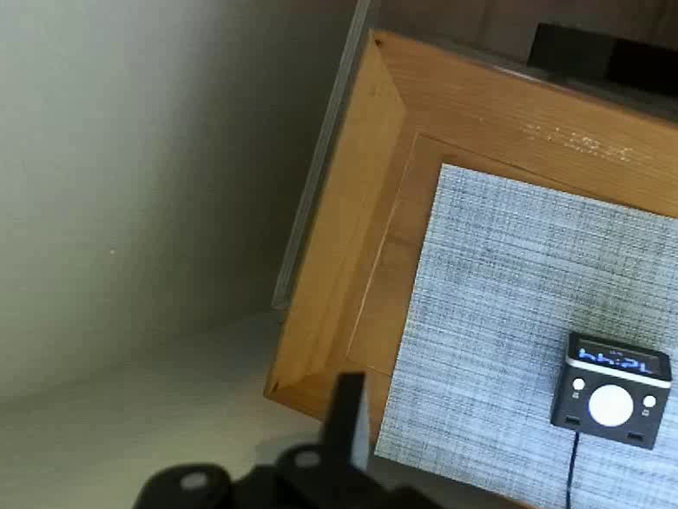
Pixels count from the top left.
Prompt: Would you mind estimating how wide the black digital clock at (614,390) is, in cm? No need to be exact. Leave out the unit.
Response: 9

Prompt: How far is the black digital clock at (614,390) to the grey woven mat at (503,287), in cm? No need to be exact. Leave out the unit.
Response: 15

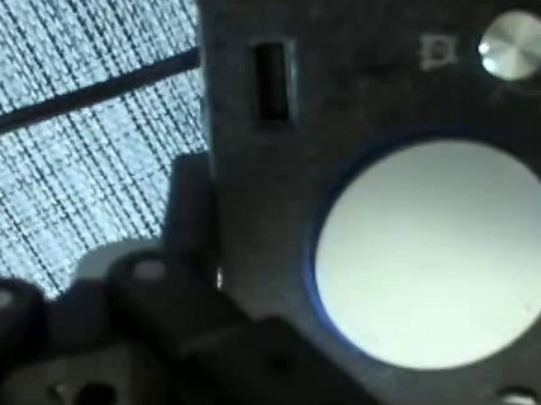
Prompt: Would you mind estimating how wide the round button at (440,260) is, in cm? No need to be exact. Leave out the unit.
Response: 4

